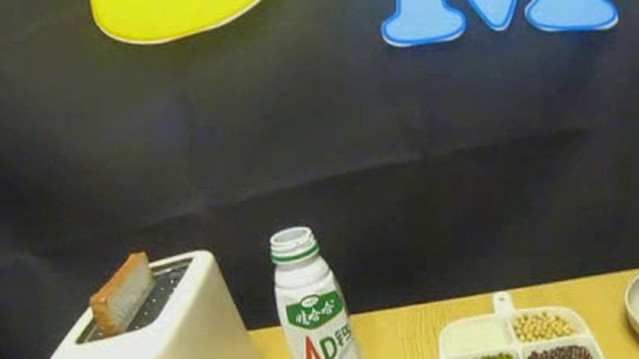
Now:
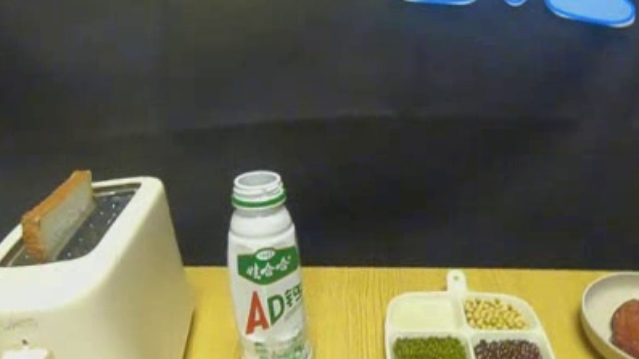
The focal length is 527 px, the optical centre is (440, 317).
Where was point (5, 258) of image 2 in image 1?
[81, 337]
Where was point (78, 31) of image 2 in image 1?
[102, 126]
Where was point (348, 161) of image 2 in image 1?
[384, 208]
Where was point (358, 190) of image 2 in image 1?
[398, 233]
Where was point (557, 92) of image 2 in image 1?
[562, 104]
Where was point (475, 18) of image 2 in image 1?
[467, 50]
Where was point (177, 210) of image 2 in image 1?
[231, 277]
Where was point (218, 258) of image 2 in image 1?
[274, 315]
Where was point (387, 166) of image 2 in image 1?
[420, 205]
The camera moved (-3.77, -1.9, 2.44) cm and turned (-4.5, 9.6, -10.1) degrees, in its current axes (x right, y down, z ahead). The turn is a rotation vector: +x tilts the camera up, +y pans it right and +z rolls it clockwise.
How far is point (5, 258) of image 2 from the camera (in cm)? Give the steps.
In image 1: (81, 337)
Lens distortion: too large to triangulate
Depth ≈ 27.8 cm
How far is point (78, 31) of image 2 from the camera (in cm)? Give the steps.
In image 1: (102, 126)
Lens distortion: too large to triangulate
Depth ≈ 42.4 cm
